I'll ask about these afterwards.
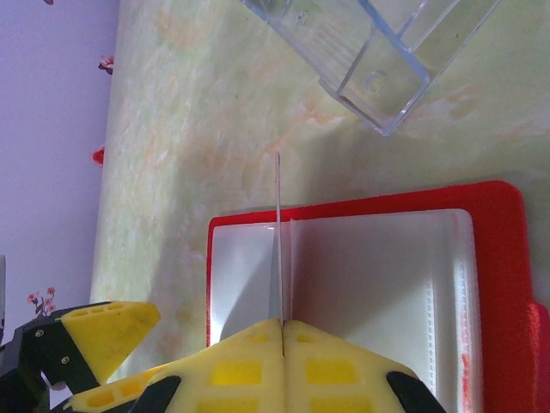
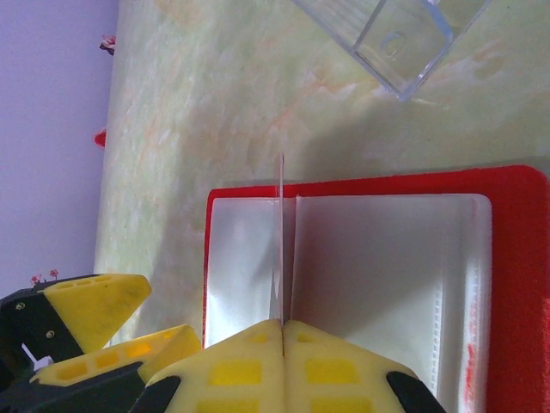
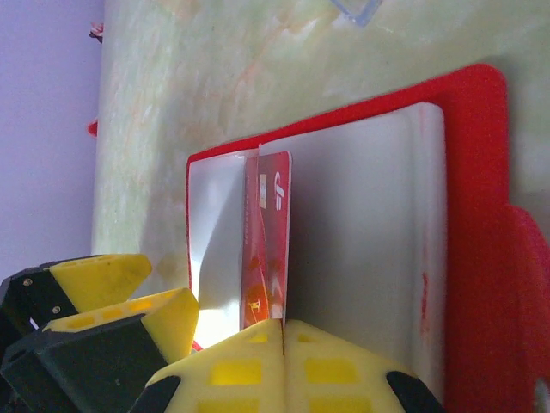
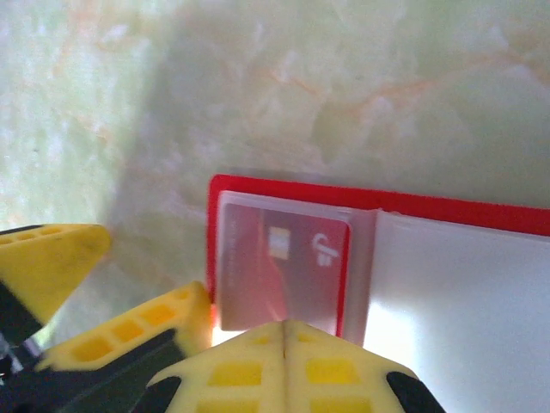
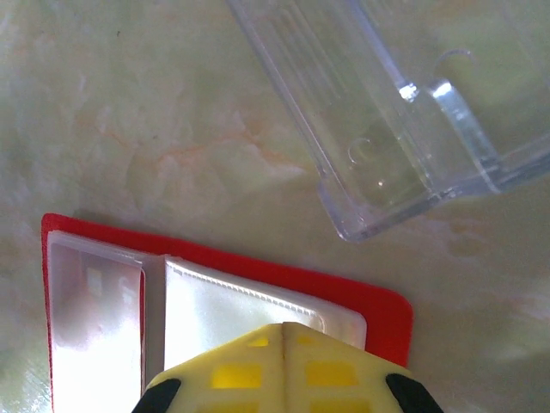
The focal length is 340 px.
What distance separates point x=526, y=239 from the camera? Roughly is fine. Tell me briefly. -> 76 mm or so.
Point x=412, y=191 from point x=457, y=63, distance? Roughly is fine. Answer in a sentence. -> The distance is about 32 mm.
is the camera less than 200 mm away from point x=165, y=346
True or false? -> True.
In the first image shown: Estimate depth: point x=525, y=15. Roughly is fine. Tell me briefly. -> About 86 mm.
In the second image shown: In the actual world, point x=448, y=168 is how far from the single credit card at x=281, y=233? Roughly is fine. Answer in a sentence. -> My estimate is 72 mm.
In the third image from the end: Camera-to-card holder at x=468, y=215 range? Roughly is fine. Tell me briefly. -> About 71 mm from the camera.
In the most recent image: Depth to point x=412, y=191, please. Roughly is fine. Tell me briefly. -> Maybe 86 mm.
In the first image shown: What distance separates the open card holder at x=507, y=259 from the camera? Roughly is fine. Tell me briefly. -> Roughly 82 mm.
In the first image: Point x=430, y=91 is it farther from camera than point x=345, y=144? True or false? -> False.
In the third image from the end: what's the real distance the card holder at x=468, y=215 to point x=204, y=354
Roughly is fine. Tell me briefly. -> Around 64 mm, point to point.
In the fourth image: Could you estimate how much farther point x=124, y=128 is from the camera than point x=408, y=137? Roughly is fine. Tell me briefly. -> About 92 mm further away.
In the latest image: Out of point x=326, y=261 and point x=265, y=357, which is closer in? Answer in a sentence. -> That would be point x=265, y=357.
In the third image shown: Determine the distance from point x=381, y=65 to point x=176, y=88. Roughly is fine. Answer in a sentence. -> The distance is about 177 mm.
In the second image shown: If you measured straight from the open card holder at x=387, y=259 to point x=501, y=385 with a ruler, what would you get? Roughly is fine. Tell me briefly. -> Approximately 41 mm.
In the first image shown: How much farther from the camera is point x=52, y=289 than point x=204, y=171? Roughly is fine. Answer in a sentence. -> Point x=52, y=289 sits 347 mm further back.
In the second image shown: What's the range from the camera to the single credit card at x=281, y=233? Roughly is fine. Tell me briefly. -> Approximately 146 mm.
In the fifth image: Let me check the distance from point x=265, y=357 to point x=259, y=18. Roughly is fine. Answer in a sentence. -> My estimate is 94 mm.
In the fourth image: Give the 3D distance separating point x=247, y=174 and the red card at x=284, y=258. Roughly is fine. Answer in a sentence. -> The distance is about 40 mm.
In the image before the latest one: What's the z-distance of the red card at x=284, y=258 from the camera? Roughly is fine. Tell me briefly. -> Close to 120 mm.
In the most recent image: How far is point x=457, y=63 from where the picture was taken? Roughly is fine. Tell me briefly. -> 78 mm or so.
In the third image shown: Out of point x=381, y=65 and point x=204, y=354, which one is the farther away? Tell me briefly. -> Point x=381, y=65.
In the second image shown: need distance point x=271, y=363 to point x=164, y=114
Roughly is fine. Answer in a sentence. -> They're about 285 mm apart.
